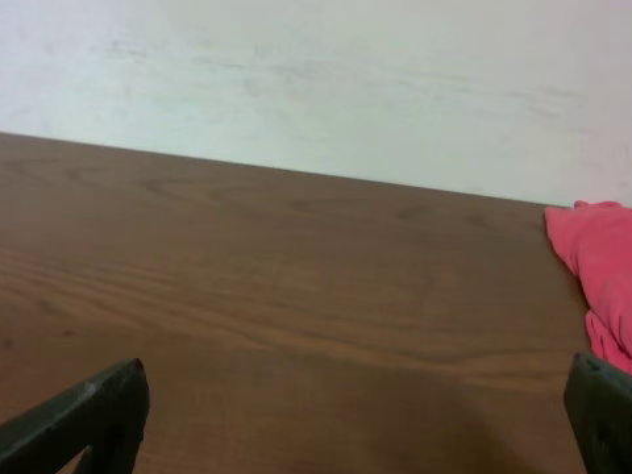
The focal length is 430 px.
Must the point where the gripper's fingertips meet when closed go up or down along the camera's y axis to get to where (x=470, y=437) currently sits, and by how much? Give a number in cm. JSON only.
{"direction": "down", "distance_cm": 9.6}

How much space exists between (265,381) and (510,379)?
181 mm

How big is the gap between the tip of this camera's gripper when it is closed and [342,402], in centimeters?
21.1

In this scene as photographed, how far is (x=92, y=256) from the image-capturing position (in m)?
0.426

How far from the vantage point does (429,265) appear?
1.426 feet

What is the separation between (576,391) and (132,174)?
59.4cm

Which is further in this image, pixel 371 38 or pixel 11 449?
pixel 371 38

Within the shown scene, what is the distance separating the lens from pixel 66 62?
0.627 meters

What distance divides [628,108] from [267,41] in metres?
0.453

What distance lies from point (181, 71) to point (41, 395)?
444 millimetres

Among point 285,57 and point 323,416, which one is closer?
point 323,416

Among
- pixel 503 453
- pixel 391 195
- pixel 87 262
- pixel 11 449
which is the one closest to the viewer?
pixel 11 449

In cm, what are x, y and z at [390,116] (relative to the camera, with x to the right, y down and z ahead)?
(9.9, -15.8, 55.5)

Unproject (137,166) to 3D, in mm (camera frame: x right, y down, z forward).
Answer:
(-246, -98, 615)

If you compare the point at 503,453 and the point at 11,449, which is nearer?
the point at 11,449

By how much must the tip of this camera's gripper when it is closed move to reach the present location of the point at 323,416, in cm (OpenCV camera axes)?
(-0.3, 8.3, 18.5)

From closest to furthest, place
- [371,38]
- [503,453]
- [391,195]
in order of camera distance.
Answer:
[503,453] → [371,38] → [391,195]

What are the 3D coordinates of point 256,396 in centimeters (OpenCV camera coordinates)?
(-4.0, 10.8, 29.2)

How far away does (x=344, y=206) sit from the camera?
53.7 cm

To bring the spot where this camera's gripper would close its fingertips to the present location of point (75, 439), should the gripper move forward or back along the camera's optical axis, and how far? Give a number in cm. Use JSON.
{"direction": "back", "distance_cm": 1.8}

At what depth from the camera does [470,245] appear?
18.57 inches

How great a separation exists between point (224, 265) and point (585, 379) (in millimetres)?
367

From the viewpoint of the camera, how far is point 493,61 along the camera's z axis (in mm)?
494

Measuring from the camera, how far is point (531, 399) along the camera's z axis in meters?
0.294

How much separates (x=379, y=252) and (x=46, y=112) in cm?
56.1

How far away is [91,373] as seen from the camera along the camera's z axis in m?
0.306

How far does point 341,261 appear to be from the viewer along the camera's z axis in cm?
43.3
